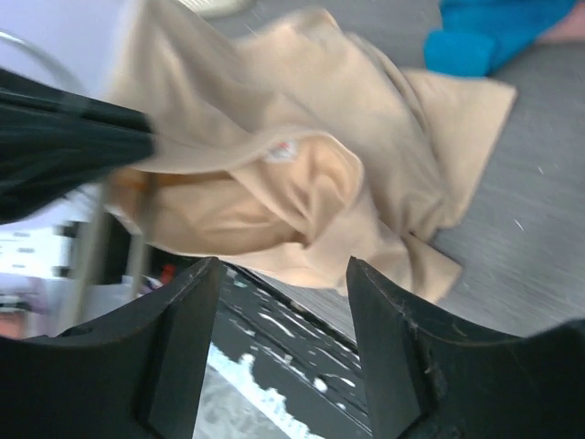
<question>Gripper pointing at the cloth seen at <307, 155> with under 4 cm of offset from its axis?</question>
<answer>no</answer>
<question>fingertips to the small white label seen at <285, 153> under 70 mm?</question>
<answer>no</answer>
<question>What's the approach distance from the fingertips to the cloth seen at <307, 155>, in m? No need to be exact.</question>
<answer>0.14 m</answer>
